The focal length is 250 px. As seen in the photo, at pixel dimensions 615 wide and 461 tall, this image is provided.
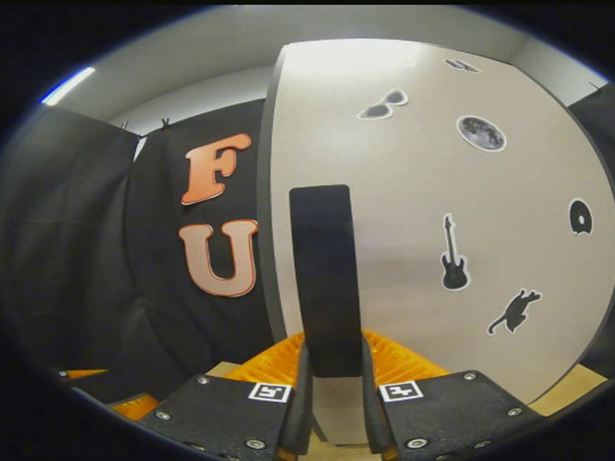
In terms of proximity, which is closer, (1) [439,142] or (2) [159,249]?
(1) [439,142]

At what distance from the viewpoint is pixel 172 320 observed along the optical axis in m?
0.75

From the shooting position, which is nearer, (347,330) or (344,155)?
(347,330)

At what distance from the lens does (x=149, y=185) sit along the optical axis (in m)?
0.82

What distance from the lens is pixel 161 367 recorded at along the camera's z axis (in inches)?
22.15

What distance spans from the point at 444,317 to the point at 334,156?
0.16 m

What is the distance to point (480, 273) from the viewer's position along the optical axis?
143 millimetres

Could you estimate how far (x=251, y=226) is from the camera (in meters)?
0.79

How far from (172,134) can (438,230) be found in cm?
115.4

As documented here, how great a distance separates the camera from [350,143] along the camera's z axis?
175 millimetres

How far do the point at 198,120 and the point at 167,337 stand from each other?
1026mm

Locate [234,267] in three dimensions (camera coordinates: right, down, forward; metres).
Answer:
(-0.253, 0.142, 0.778)

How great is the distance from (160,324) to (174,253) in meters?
0.31

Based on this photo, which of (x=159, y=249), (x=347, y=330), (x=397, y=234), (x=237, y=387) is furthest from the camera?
(x=159, y=249)

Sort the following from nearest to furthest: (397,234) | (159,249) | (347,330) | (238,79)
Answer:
1. (347,330)
2. (397,234)
3. (159,249)
4. (238,79)

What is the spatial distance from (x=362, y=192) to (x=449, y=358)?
6.49 inches

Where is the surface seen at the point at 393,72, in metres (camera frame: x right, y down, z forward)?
(0.083, -0.191, 0.184)

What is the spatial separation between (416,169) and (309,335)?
15.3cm

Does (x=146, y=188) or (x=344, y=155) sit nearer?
(x=344, y=155)

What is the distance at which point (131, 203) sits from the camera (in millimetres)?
800

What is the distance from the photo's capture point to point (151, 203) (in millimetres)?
808

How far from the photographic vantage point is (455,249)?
0.488 feet

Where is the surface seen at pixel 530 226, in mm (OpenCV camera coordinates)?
(189, -7, 136)
